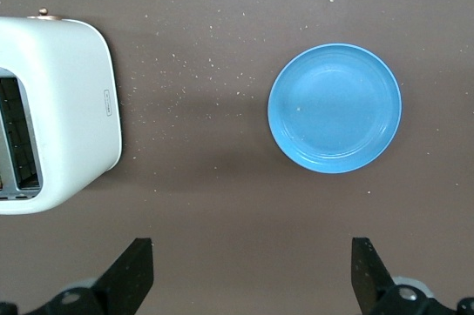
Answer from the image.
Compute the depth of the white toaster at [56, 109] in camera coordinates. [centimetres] about 36.7 cm
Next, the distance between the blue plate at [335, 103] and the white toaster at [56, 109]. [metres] about 0.364 m
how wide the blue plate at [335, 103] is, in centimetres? about 19.8 cm
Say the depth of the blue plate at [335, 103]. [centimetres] about 51.6 cm
